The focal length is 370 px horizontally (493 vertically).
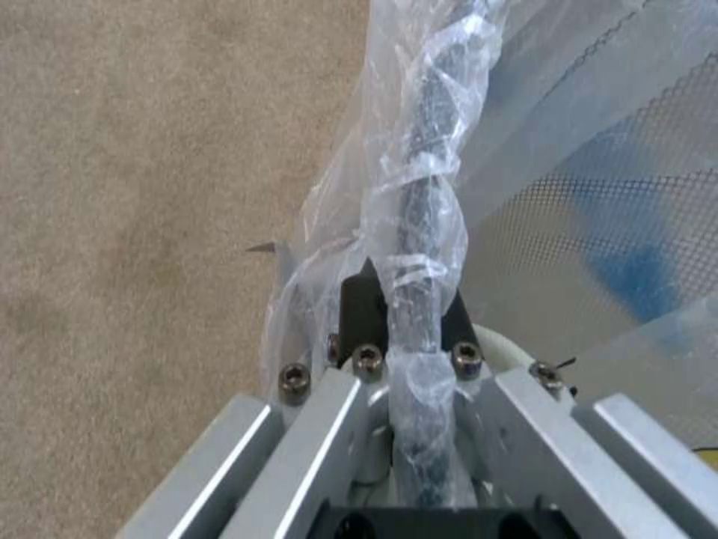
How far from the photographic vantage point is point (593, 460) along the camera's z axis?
0.214 feet

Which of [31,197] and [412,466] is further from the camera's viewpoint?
[31,197]

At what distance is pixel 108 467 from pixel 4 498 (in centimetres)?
7.7

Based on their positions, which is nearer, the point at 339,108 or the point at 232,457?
the point at 232,457

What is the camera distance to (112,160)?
409 mm

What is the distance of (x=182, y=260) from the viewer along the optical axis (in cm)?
39.7

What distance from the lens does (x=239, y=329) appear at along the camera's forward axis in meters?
0.392

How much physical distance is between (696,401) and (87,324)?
0.480 meters

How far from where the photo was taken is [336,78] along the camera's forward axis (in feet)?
1.688

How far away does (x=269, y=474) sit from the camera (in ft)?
0.217

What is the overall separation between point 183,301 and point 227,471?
0.356 m

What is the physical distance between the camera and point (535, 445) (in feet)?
0.237

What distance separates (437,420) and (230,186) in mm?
399

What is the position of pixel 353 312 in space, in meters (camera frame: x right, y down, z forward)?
(-0.002, 0.010, 0.117)

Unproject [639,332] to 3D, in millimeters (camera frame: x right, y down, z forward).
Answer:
(164, 26, 211)

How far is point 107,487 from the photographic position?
0.327 m

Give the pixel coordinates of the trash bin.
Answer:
(419,179)

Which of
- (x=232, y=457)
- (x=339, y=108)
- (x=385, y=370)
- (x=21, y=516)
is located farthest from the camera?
(x=339, y=108)
